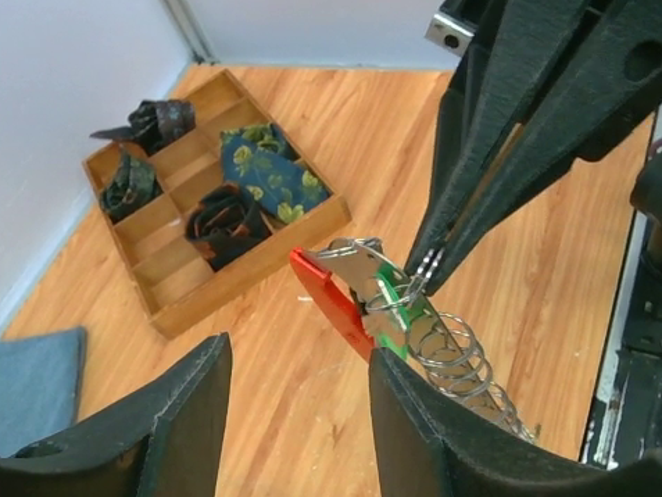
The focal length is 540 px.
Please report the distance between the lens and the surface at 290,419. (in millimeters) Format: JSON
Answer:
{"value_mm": 529}
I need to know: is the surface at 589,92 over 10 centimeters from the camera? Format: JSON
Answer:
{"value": true}
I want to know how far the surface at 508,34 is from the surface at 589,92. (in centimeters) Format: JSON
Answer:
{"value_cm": 2.5}
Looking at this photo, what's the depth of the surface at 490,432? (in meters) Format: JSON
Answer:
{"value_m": 0.086}
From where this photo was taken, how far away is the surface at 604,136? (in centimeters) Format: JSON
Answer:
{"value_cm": 19.1}
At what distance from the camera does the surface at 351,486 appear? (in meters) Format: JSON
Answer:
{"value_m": 0.478}
